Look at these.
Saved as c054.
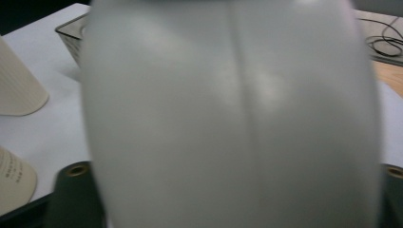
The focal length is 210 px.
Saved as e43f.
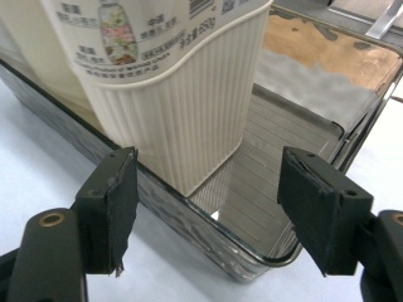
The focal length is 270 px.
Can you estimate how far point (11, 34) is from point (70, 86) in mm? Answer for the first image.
~272 millimeters
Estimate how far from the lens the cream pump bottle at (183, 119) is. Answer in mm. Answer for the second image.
~125 millimeters
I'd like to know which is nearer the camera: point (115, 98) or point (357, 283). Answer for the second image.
point (115, 98)
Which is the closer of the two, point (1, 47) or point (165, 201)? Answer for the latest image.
point (165, 201)
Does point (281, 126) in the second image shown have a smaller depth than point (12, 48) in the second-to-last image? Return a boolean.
true
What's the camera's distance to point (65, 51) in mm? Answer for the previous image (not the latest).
~398 millimeters
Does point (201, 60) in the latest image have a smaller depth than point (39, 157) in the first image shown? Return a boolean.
true
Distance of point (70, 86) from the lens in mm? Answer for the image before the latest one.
~330 millimeters
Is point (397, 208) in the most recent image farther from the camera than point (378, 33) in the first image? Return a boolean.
false
